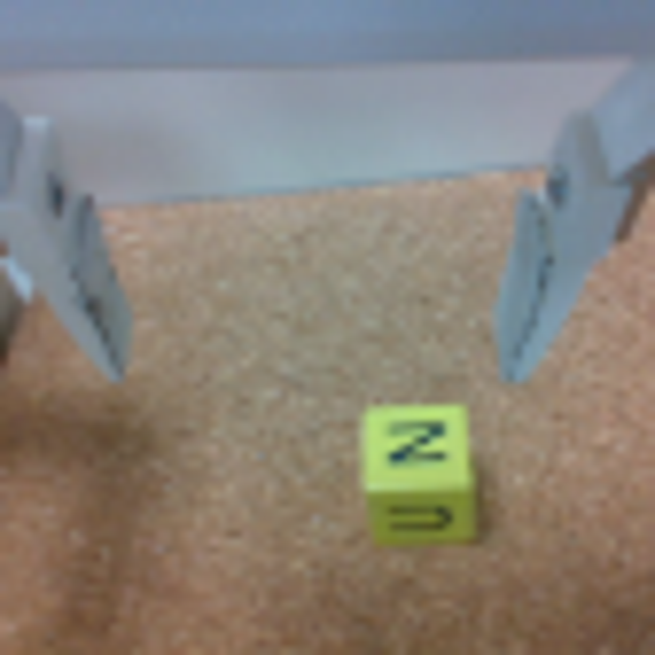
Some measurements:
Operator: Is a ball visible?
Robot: no
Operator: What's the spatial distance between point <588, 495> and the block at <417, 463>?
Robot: approximately 0.068 metres
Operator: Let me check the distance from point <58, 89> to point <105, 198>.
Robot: approximately 0.065 metres
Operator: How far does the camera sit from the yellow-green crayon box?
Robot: This photo doesn't show any yellow-green crayon box.
